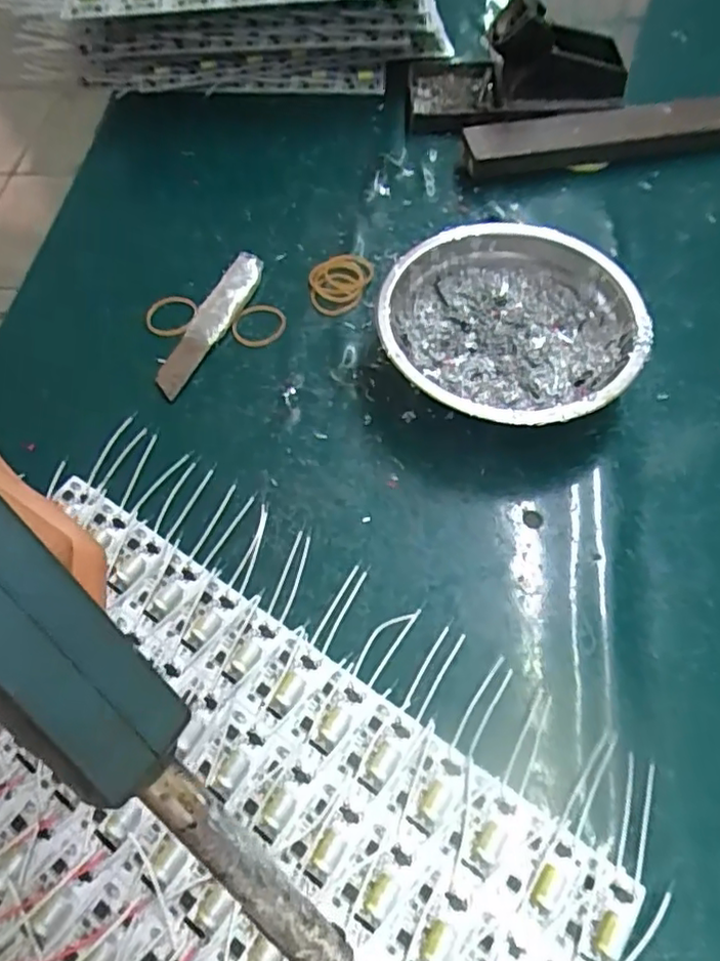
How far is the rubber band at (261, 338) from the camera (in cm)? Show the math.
Edges: (231, 326), (286, 326)
True size ≈ 3.2 cm
Apparent size = 286 - 231 = 55 px
Focal length ≈ 650 px
Depth = focal length * true size / apparent size = 650 * 3.2 / 55 = 37.8 cm
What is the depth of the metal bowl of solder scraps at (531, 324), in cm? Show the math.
Edges: (377, 327), (653, 327)
True size ≈ 14.0 cm
Apparent size = 653 - 377 = 276 px
Depth = focal length * true size / apparent size = 650 * 14.0 / 276 = 33.0 cm
